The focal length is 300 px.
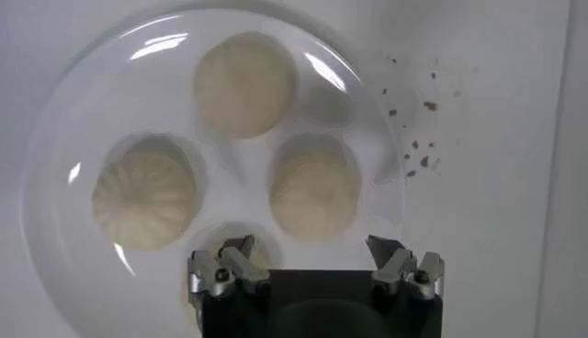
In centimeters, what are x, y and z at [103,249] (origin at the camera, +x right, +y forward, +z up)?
(-17.1, 26.3, -7.0)

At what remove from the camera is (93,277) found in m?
0.264

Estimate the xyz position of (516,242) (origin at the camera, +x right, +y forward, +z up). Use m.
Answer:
(0.239, 0.324, -0.079)

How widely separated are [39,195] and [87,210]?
0.035 m

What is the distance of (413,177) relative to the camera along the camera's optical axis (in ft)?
0.999

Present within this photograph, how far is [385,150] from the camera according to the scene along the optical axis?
0.920 ft

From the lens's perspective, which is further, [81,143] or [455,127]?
[455,127]

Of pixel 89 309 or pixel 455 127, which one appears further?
pixel 455 127

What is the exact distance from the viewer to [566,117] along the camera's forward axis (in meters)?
0.316

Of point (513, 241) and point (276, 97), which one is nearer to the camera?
point (276, 97)

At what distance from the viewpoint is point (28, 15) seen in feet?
0.804

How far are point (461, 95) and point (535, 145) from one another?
0.100 metres

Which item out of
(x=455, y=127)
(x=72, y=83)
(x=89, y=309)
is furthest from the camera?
(x=455, y=127)

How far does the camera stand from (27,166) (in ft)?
0.770

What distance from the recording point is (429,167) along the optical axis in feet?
1.002

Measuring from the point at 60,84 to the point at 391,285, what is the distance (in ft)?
0.978

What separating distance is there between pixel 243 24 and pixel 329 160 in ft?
0.452

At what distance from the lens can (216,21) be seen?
240 millimetres

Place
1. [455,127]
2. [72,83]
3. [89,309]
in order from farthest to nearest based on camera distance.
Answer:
[455,127] > [89,309] > [72,83]

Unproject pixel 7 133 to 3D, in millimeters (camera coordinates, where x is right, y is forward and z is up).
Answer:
(-242, 250, 31)

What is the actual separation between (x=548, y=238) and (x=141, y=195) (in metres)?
0.415

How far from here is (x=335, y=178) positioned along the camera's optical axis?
28.7 centimetres

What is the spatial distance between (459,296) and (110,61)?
0.401m
